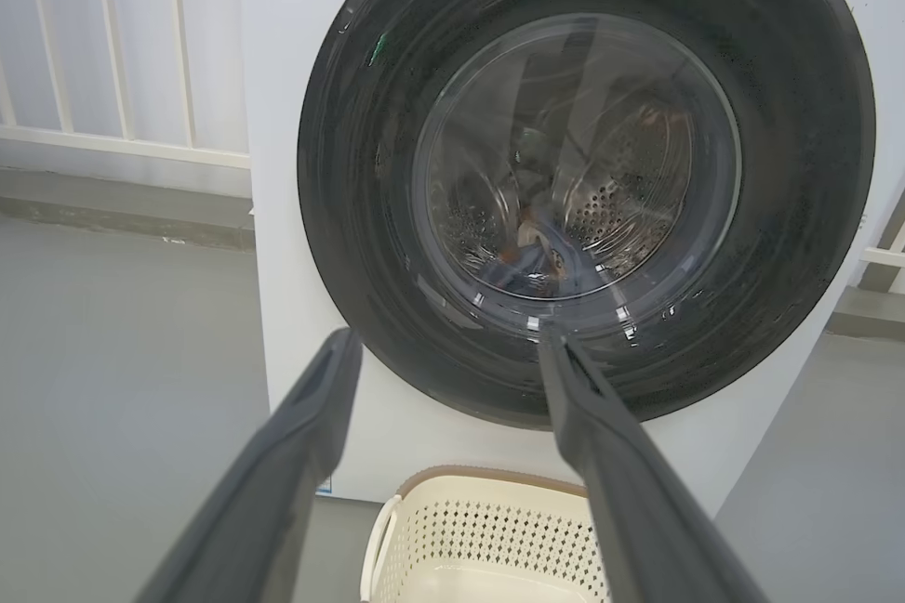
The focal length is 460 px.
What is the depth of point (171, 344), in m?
0.838
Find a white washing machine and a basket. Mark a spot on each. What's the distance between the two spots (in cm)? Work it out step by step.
White washing machine: pixel (590, 123), depth ≈ 40.2 cm
Basket: pixel (483, 536), depth ≈ 53.4 cm
Gap across the image ≈ 45.8 cm
Depth gap = 53.4 - 40.2 = 13.2 cm
Total distance = √(gap across the image² + depth gap²) = √(45.8² + 13.2²) = 47.7 cm
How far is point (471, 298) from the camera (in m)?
0.460
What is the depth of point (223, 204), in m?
1.177
